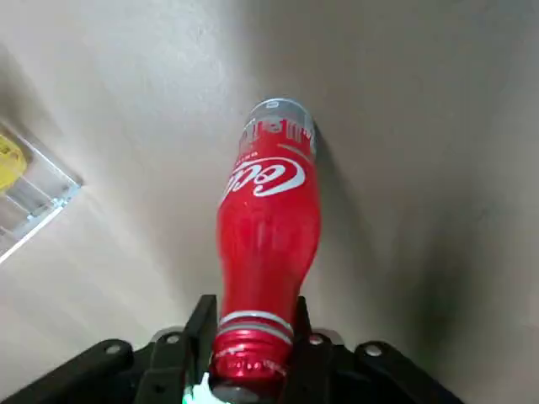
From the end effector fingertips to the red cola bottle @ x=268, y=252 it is 4.2 centimetres.
